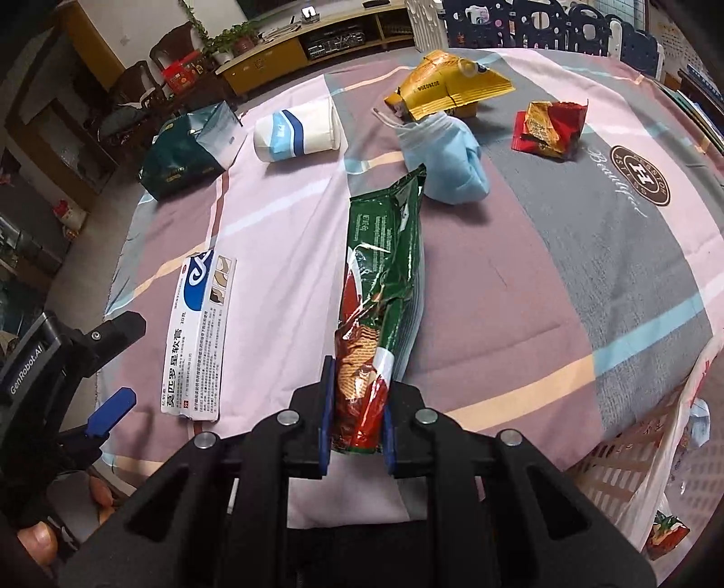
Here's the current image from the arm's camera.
How far does the camera sit from the crumpled green-and-red snack wrapper at (383, 289), in inches? Answer: 4.2 inches
Distance between point (315, 96) and point (570, 308) please
I need it in inches. Answer: 15.9 inches
Estimate, in the real 3D scene, the distance from point (288, 319) to point (170, 212). I need it in inches. Answer: 10.8 inches
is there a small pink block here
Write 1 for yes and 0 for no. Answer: 0
